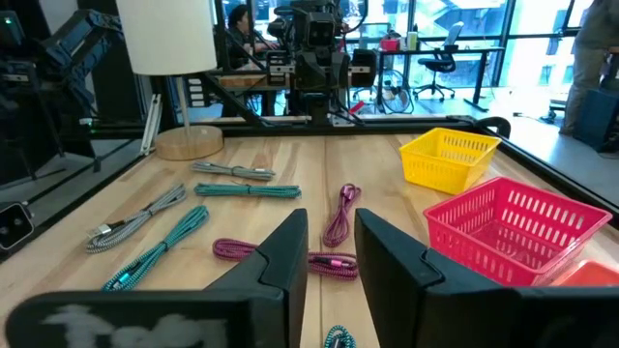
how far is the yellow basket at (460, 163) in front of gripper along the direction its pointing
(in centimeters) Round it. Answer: 32
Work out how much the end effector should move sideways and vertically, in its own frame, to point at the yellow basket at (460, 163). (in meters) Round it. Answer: right: 0.21 and down: 0.09
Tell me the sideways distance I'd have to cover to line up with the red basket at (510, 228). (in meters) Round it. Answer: right: 0.23
